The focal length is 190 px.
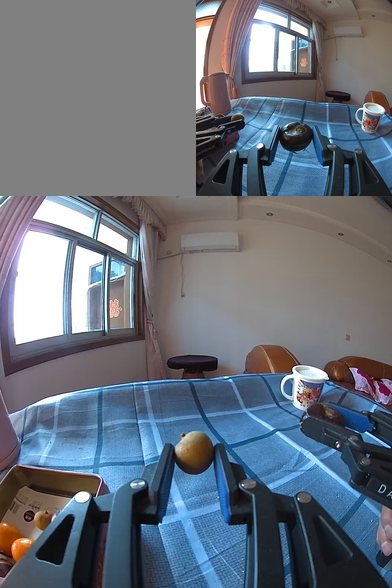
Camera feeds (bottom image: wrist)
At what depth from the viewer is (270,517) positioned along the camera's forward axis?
0.054m

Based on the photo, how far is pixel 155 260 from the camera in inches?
79.99

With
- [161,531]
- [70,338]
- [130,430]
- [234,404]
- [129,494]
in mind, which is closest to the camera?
[129,494]

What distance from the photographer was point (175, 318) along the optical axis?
240.4cm

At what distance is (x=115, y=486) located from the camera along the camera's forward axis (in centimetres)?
19.5

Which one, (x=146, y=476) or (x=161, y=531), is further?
(x=161, y=531)

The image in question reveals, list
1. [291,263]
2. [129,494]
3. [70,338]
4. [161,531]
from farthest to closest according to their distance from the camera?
1. [291,263]
2. [70,338]
3. [161,531]
4. [129,494]

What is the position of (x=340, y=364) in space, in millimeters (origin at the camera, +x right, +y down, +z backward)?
(1906, -388, -1873)

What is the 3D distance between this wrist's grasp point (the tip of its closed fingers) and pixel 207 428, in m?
0.213

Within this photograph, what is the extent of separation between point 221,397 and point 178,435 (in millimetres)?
154

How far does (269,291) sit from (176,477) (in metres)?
2.559

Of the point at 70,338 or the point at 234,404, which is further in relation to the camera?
the point at 70,338

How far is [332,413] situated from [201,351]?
243.4 cm

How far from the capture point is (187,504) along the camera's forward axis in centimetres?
17.6

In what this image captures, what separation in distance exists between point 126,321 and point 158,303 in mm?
595

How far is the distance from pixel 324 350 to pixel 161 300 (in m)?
2.428

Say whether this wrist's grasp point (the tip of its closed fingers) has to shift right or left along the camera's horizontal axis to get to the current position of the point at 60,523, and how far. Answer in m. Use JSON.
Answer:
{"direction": "left", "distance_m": 0.051}

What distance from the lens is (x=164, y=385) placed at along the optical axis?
0.407m

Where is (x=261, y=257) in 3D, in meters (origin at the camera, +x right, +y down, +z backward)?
(0.894, -1.845, -1.912)

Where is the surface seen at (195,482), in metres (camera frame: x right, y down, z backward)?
(-0.001, 0.112, -0.208)

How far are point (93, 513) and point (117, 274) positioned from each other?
7.592ft

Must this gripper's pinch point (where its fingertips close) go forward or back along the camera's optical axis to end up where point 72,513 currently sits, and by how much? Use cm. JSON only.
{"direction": "back", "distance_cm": 7.9}

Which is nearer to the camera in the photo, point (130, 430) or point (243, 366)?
point (130, 430)

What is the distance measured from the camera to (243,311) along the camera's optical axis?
2.223 meters

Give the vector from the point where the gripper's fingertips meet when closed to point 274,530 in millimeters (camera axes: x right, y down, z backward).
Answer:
(30, 6, 81)

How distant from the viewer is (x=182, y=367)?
204.6 centimetres

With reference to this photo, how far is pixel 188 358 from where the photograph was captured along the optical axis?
87.88 inches
